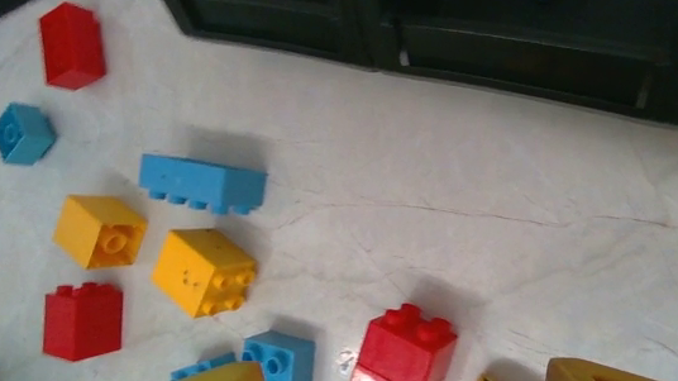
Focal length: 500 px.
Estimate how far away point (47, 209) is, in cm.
36.3
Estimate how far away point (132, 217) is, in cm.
31.3
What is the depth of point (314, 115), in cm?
26.2
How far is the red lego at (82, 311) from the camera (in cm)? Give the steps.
True span ≈ 4.4 cm
Edges: (82, 285), (82, 358)
Span in pixels = 358 - 285 = 73 px
Depth = focal length * true span / span in pixels = 500 * 4.4 / 73 = 30.1 cm
